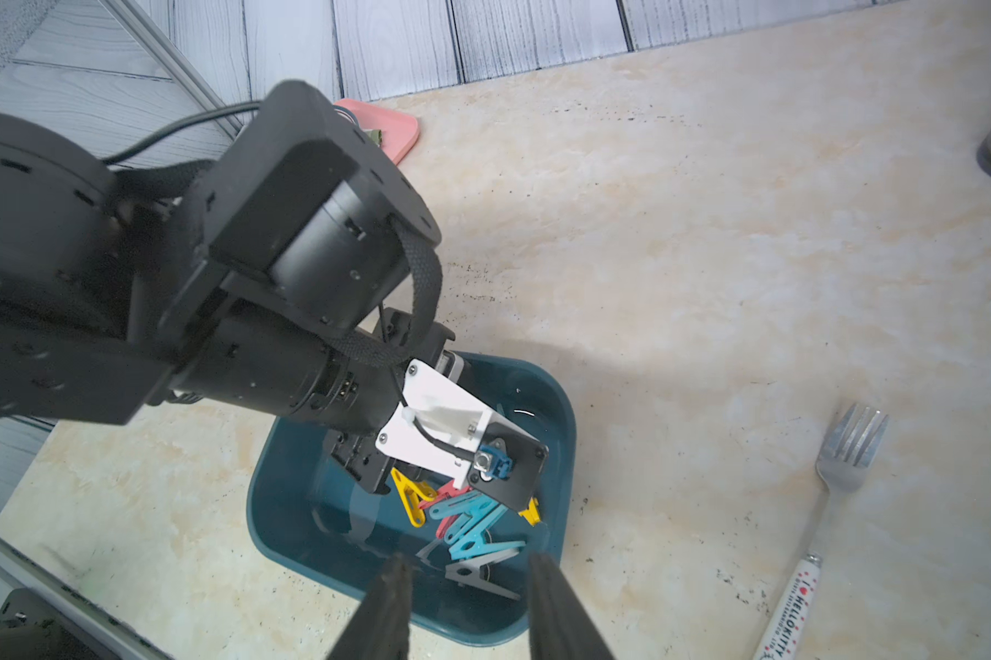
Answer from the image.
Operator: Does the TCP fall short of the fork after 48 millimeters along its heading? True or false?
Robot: true
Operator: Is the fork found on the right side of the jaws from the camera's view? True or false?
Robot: true
